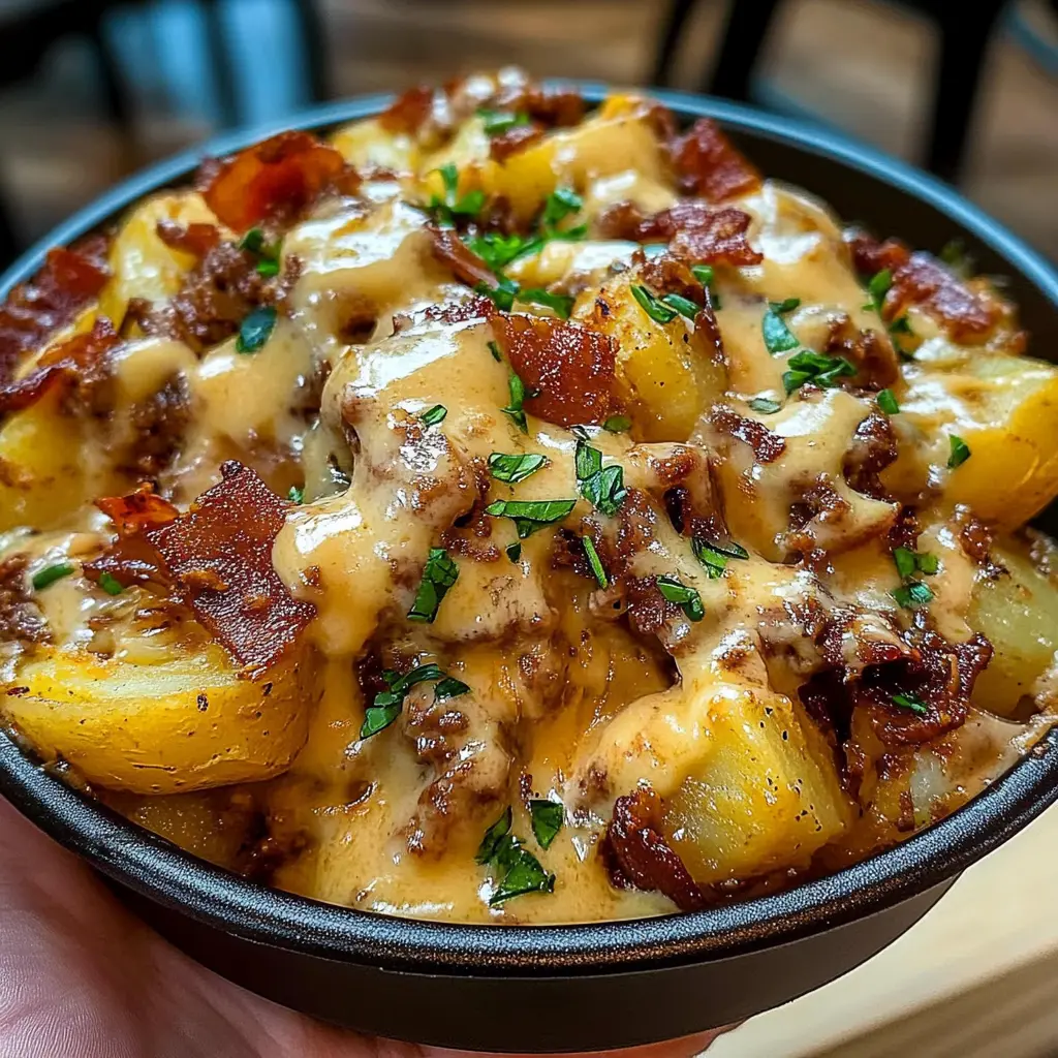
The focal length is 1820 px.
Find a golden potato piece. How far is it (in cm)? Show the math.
Location: (756, 794)
Opposite edges: (706, 882), (799, 711)
Size in the image = sqrt((799 - 706)^2 + (882 - 711)^2) = 195 px
Real size ≈ 2.9 cm
Distance = focal length * real size / size in the image = 1820 * 2.9 / 195 = 27.1 cm
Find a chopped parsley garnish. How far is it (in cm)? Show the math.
Location: (399, 692)
Opposite edges: (360, 728), (450, 676)
Size in the image = sqrt((450 - 360)^2 + (728 - 676)^2) = 104 px
Real size ≈ 1.6 cm
Distance = focal length * real size / size in the image = 1820 * 1.6 / 104 = 28.0 cm
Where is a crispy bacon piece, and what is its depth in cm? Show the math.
Location: (213, 562)
Opposite edges: (104, 498), (302, 629)
Size in the image = sqrt((302 - 104)^2 + (629 - 498)^2) = 237 px
Real size ≈ 3.7 cm
Distance = focal length * real size / size in the image = 1820 * 3.7 / 237 = 28.4 cm
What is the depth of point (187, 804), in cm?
28.8
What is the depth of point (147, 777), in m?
0.278
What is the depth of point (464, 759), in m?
0.277
